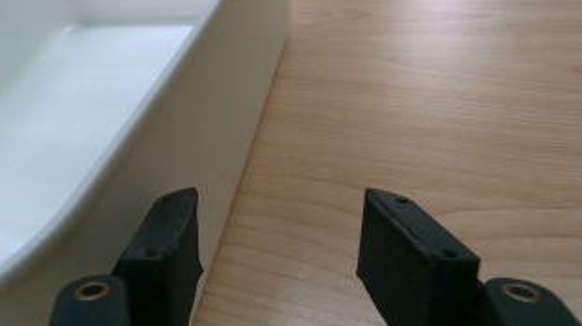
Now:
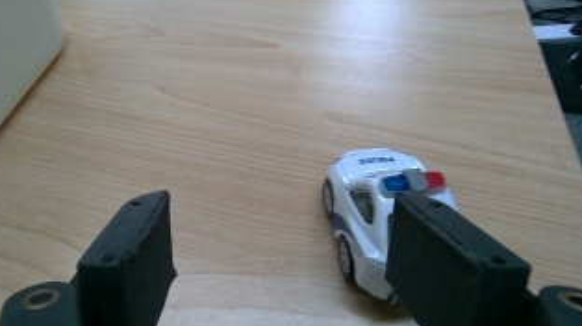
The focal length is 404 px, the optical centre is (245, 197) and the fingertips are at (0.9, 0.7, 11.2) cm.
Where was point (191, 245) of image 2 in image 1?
[485, 186]
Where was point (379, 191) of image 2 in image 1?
out of view
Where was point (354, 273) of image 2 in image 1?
out of view
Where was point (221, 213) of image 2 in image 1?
[501, 158]
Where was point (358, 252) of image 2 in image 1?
out of view
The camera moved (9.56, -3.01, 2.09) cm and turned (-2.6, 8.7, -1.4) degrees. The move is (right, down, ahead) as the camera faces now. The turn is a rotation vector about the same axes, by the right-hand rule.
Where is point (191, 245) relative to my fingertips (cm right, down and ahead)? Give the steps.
Same point in image 1: (485, 186)
Lens distortion: small
With the camera's turn undone = (485, 186) rotated by (2.6, -8.7, 1.4) degrees = (409, 174)
Parallax in x = 409 - 191 = 218 px
Pixels from centre = 409 - 245 = 164 px
Depth = (focal length * move right - pixels from centre * move ahead) / parallax = (404 * 9.56 - 164 * 2.09) / 218 = (3862.24 - 342.76) / 218 = 3519.48 / 218 = 16.1 cm
Right of the camera = (x - centre x) * depth / focal length = (191 - 245) * 16.1 / 404 = -2.2 cm
Down from the camera = (y - centre y) * depth / focal length = (245 - 197) * 16.1 / 404 = 1.9 cm
From the fingertips = (right, down, depth) - fingertips = (-2.2, 1.9, 16.1) - (0.9, 0.7, 11.2) = (-3.1, 1.2, 4.9) cm
Would the fingertips close on that exact spot? no
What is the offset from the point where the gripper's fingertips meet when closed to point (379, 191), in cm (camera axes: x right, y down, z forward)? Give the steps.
Same point in image 1: out of view, so can't triangulate
Depth: about 13.2 cm
Right of the camera = (x - centre x) * depth / focal length = (379 - 245) * 13.2 / 404 = 4.4 cm
Down from the camera = (y - centre y) * depth / focal length = (191 - 197) * 13.2 / 404 = -0.2 cm
From the fingertips = (right, down, depth) - fingertips = (4.4, -0.2, 13.2) - (0.9, 0.7, 11.2) = (3.5, -0.9, 2.0) cm
Would the fingertips close on that exact spot? no
